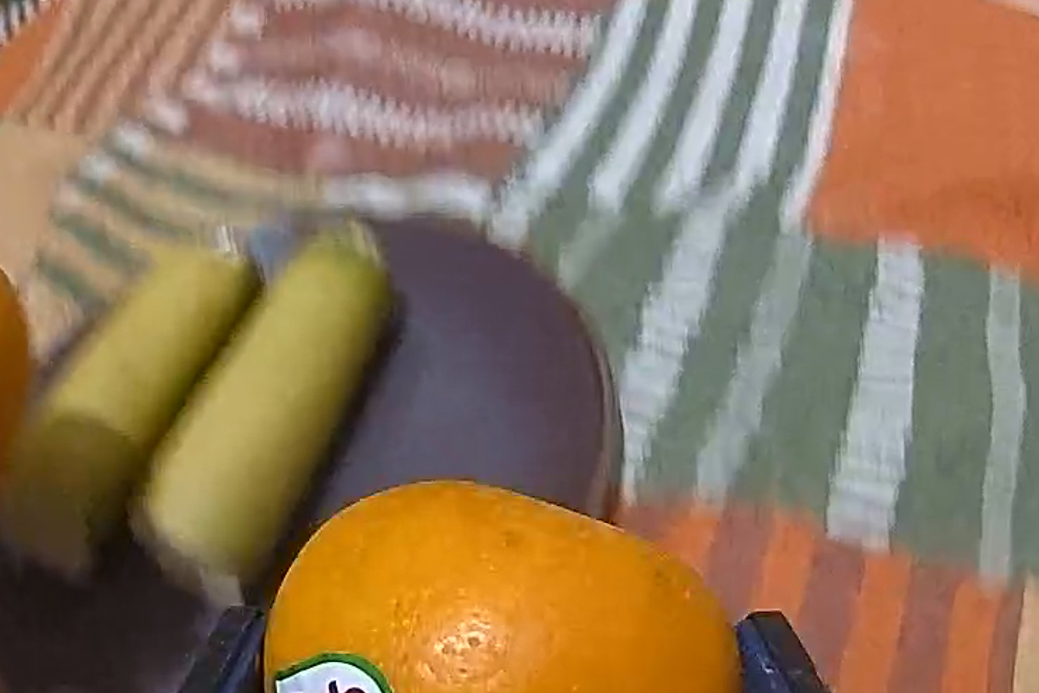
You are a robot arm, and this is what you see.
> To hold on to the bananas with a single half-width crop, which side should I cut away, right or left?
right
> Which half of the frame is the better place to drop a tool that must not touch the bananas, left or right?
right
